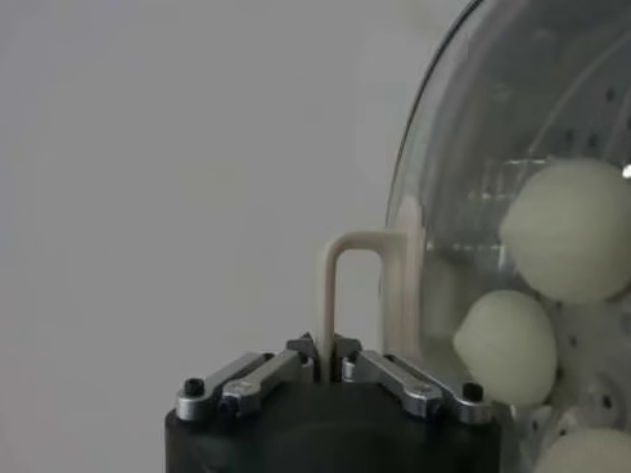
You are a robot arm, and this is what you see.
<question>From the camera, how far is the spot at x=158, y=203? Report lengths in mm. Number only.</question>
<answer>503</answer>
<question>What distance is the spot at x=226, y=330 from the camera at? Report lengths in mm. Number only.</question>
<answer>514</answer>
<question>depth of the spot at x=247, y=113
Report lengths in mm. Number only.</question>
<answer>511</answer>
